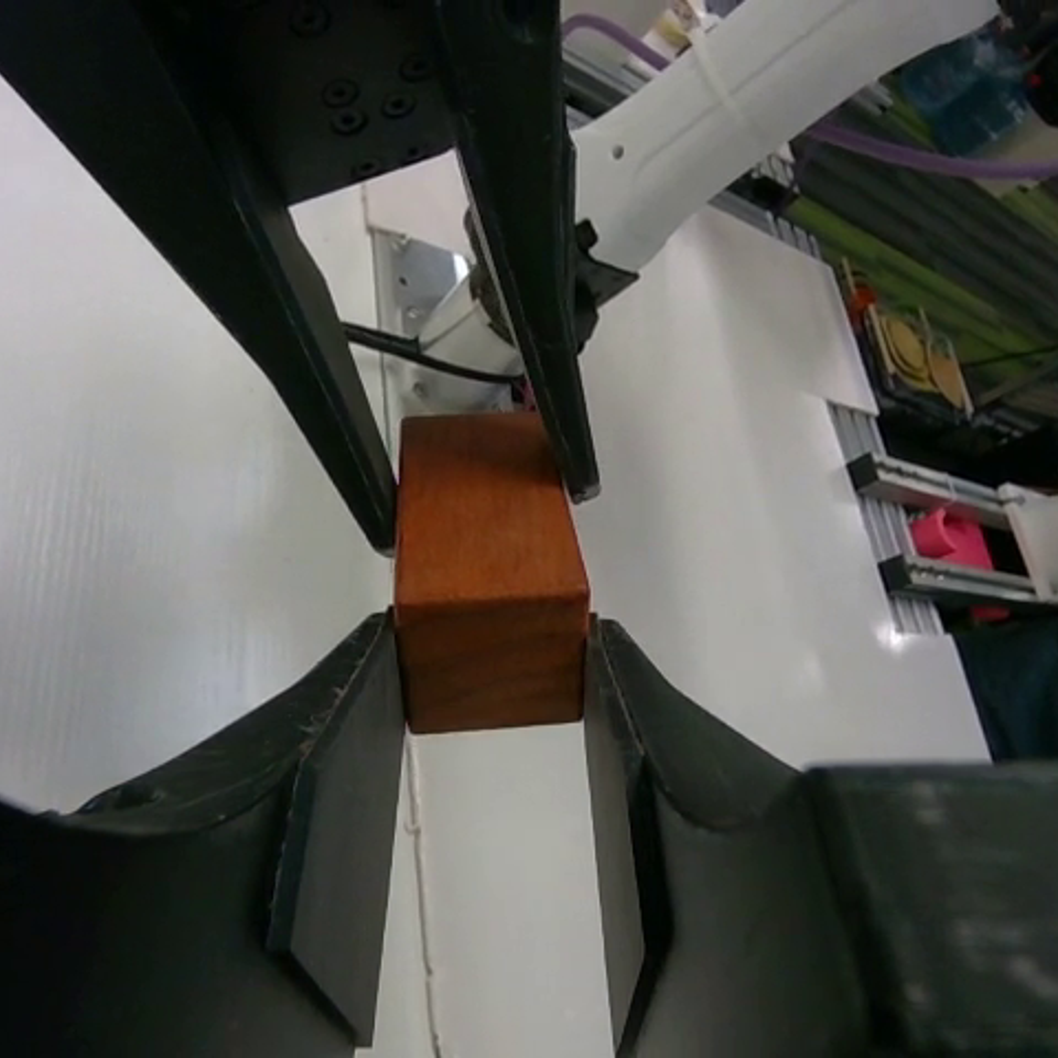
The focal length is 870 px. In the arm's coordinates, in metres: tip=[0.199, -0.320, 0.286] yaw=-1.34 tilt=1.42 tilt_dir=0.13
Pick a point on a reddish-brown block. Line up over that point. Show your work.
Reddish-brown block: pixel (492, 583)
Where the gripper would land: (493, 637)
Error right in the picture ≈ -0.010 m
Error up in the picture ≈ 0.001 m
Picture right, in the arm's axes = (cos(yaw), sin(yaw)) = (cos(-1.34), sin(-1.34)) = (0.229, -0.973)
Picture up, in the arm's axes = (-sin(yaw), cos(yaw)) = (0.973, 0.229)
Move = error right × picture right + error up × picture up = -0.010 × (0.229, -0.973) + 0.001 × (0.973, 0.229) = (-0.001, 0.010) m
New position = tip + move = (0.199, -0.320) + (-0.001, 0.010) = (0.198, -0.310) m
Length of the move = √((-0.001)² + 0.010²) = 0.010 m
Lined up before the move (within 0.02 m)? 0.010 < 0.02, so yes
